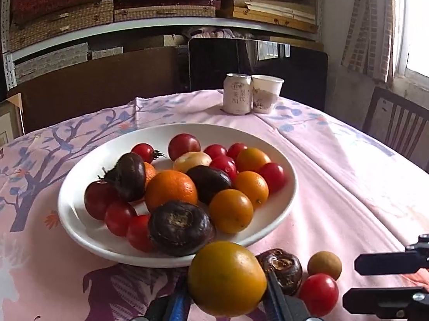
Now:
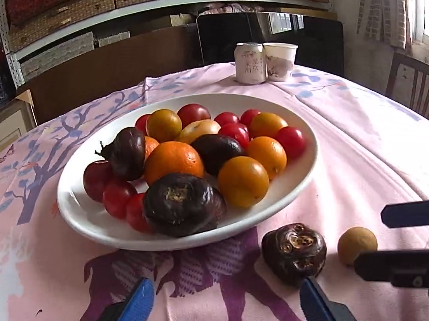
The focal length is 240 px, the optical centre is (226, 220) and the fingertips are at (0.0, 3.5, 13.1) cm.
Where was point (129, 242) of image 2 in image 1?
[129, 257]
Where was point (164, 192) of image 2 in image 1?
[168, 217]
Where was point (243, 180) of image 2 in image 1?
[232, 211]
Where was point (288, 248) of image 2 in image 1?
[272, 270]
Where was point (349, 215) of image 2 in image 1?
[320, 242]
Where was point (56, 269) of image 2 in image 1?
[52, 278]
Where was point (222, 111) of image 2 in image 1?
[212, 142]
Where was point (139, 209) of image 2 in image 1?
[142, 229]
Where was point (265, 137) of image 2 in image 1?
[250, 172]
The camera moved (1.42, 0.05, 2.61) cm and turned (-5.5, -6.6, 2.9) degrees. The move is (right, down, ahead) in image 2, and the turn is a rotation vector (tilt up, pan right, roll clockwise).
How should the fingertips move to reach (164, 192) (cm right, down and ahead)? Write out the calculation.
Same point in image 1: (168, 217)
Lens distortion: small
Without the rotation = (168, 217) rotated by (5.5, 6.6, -2.9) degrees = (196, 196)
Disparity in x = 196 − 164 = 32 px
Pixels from centre = 196 − 226 = -30 px
Depth = (focal length × move right − pixels from centre × move ahead) / disparity = (240 × 1.42 − (-30) × 2.61) / 32 = (340.8 − (-78.3)) / 32 = 419.1 / 32 = 13.1 cm
Right of the camera = (x − centre x) × depth / focal length = (164 − 226) × 13.1 / 240 = -3.4 cm
Down from the camera = (y − centre y) × depth / focal length = (192 − 220) × 13.1 / 240 = -1.5 cm
Offset = (right, down, depth) − fingertips = (-3.4, -1.5, 13.1) − (0.0, 3.5, 13.1) = (-3.4, -5.0, 0.0) cm
Between the fingers? no
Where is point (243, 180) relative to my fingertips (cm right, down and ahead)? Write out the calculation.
Same point in image 1: (232, 211)
Lens distortion: small
Without the rotation = (232, 211) rotated by (5.5, 6.6, -2.9) degrees = (259, 187)
Disparity in x = 259 − 243 = 16 px
Pixels from centre = 259 − 226 = 33 px
Depth = (focal length × move right − pixels from centre × move ahead) / disparity = (240 × 1.42 − 33 × 2.61) / 16 = (340.8 − 86.13) / 16 = 254.67 / 16 = 15.9 cm
Right of the camera = (x − centre x) × depth / focal length = (243 − 226) × 15.9 / 240 = 1.1 cm
Down from the camera = (y − centre y) × depth / focal length = (180 − 220) × 15.9 / 240 = -2.6 cm
Offset = (right, down, depth) − fingertips = (1.1, -2.6, 15.9) − (0.0, 3.5, 13.1) = (1.1, -6.1, 2.8) cm
Between the fingers? no
